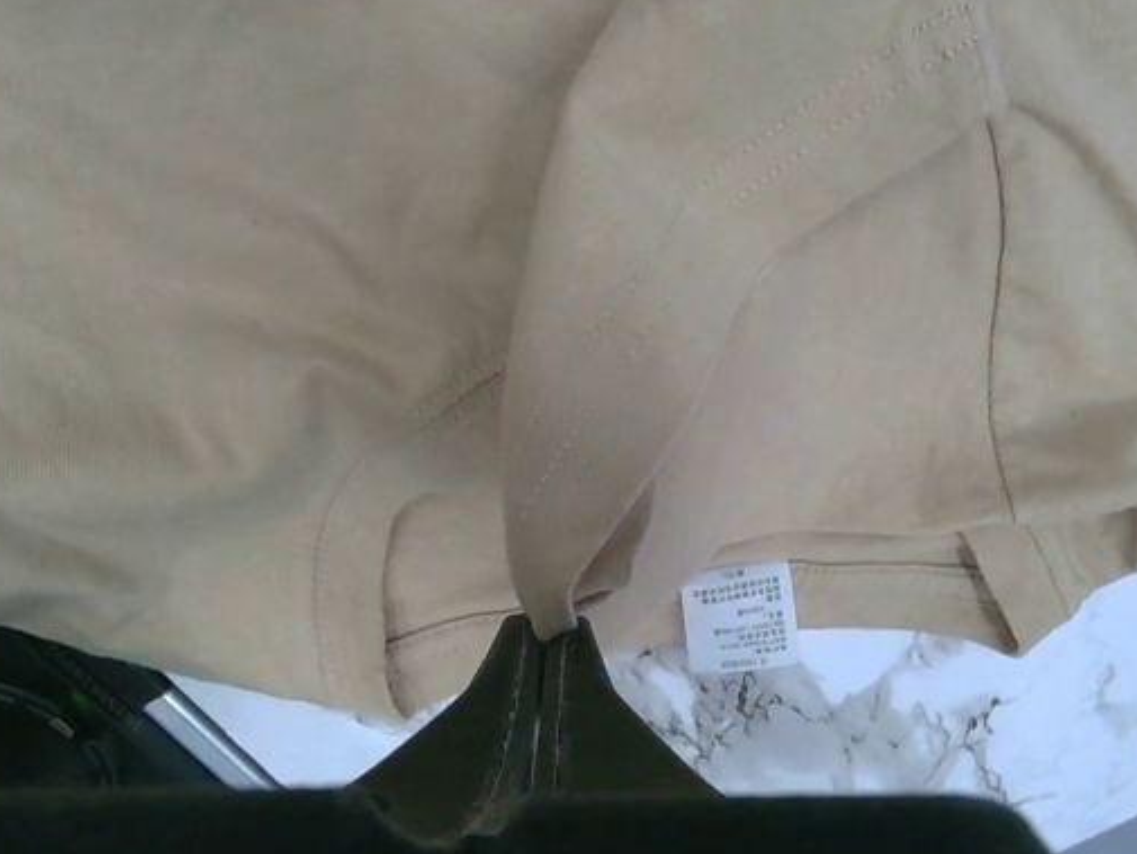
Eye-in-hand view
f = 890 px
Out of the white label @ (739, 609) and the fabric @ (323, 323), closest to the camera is the fabric.
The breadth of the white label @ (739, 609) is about 3.2 centimeters.
